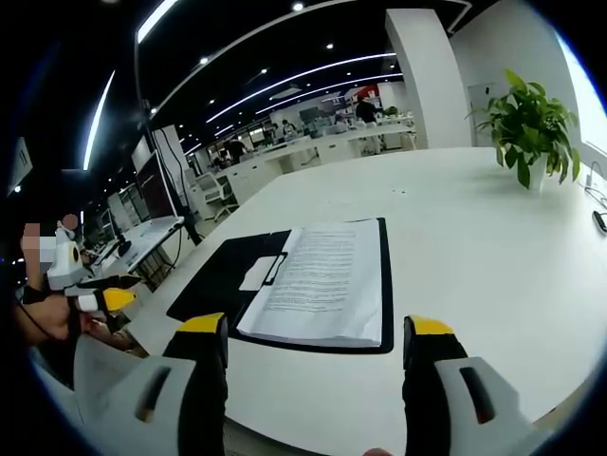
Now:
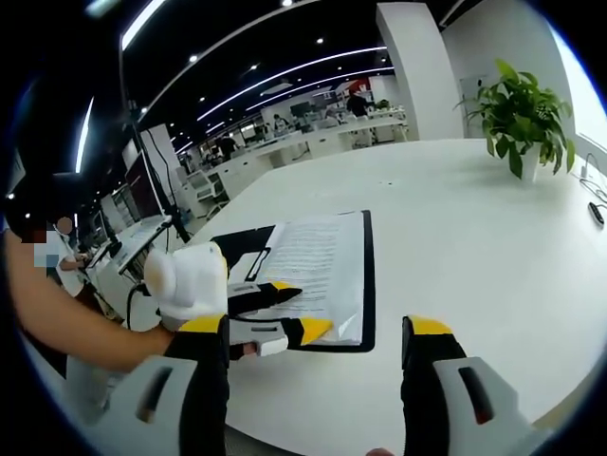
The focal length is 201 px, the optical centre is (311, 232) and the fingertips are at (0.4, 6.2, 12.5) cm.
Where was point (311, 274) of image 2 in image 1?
[329, 277]
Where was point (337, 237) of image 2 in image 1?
[353, 243]
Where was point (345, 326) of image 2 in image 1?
[364, 328]
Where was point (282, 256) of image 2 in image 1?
[299, 260]
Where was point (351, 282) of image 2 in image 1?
[369, 286]
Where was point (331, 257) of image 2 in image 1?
[349, 262]
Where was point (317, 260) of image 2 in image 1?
[334, 265]
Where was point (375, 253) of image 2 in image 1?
[391, 259]
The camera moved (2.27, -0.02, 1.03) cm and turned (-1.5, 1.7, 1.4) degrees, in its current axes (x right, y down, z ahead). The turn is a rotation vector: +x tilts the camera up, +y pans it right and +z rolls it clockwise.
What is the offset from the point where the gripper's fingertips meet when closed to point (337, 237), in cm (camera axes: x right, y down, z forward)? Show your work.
Same point in image 1: (353, 243)
Lens distortion: too large to triangulate
Depth by eye ≈ 38.2 cm
Right of the camera ≈ 5.0 cm
Down from the camera ≈ 1.1 cm
From the fingertips = (right, down, depth) - fingertips = (5.0, 1.1, 38.2) - (0.4, 6.2, 12.5) = (4.6, -5.1, 25.7) cm
Would closing now pinch that exact spot? no
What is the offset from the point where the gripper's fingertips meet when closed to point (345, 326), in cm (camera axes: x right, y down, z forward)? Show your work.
Same point in image 1: (364, 328)
Lens distortion: too large to triangulate
Depth by eye ≈ 21.4 cm
Right of the camera ≈ 4.0 cm
Down from the camera ≈ 11.0 cm
From the fingertips = (right, down, depth) - fingertips = (4.0, 11.0, 21.4) - (0.4, 6.2, 12.5) = (3.6, 4.8, 8.9) cm
Would closing now pinch that exact spot? no
